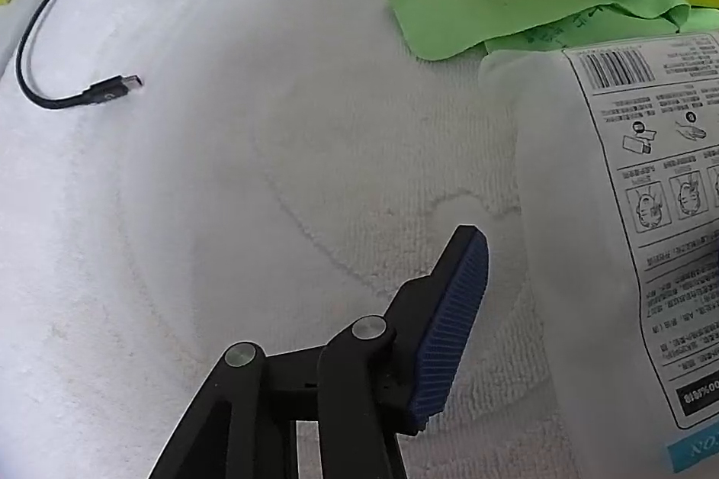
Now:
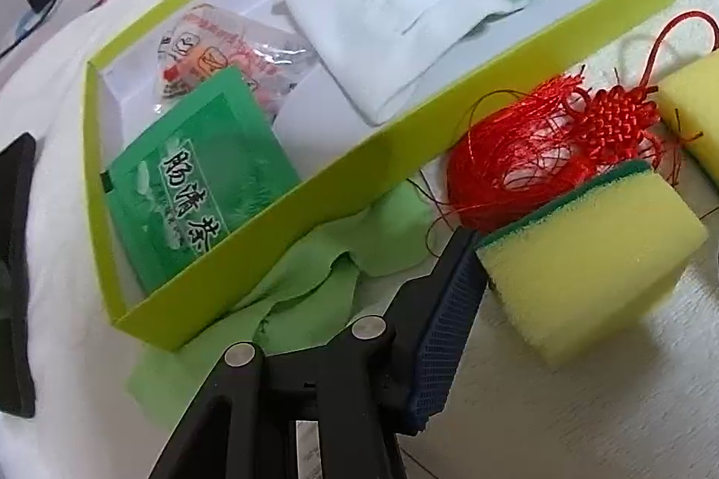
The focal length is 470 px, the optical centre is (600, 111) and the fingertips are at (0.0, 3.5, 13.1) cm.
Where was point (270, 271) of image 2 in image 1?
out of view
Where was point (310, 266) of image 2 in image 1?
[657, 0]
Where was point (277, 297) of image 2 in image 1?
[619, 3]
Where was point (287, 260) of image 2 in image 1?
out of view
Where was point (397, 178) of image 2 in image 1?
out of view
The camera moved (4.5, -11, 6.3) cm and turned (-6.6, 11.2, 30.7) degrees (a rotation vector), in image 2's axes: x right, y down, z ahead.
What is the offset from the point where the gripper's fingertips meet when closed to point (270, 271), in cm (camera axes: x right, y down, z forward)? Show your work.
Same point in image 1: out of view, so can't triangulate
Depth ~ 11.7 cm
Right of the camera ~ -10.6 cm
Down from the camera ~ 5.1 cm
From the fingertips = (right, down, depth) - fingertips = (-10.6, 5.1, 11.7) - (0.0, 3.5, 13.1) = (-10.6, 1.6, -1.4) cm
Is that point where the fingertips would close? no
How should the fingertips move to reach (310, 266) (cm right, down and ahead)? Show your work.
Same point in image 1: (657, 0)
Lens distortion: too large to triangulate
Depth ~ 12.0 cm
Right of the camera ~ -9.0 cm
Down from the camera ~ 4.8 cm
From the fingertips = (right, down, depth) - fingertips = (-9.0, 4.8, 12.0) - (0.0, 3.5, 13.1) = (-9.0, 1.3, -1.1) cm
Is that point where the fingertips would close? no
